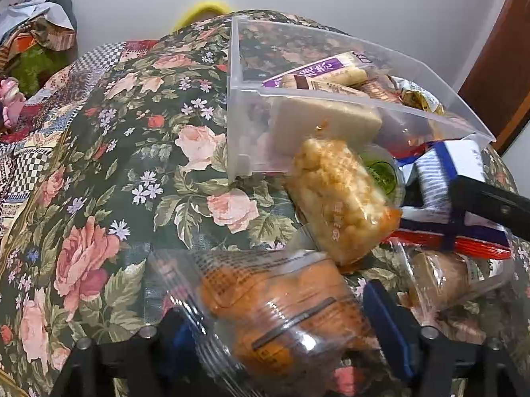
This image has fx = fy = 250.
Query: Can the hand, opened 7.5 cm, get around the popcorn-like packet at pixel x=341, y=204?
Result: Yes.
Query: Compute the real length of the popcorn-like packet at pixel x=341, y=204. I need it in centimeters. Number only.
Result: 7.1
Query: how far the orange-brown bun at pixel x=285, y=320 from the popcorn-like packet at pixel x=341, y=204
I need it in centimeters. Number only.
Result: 6.8
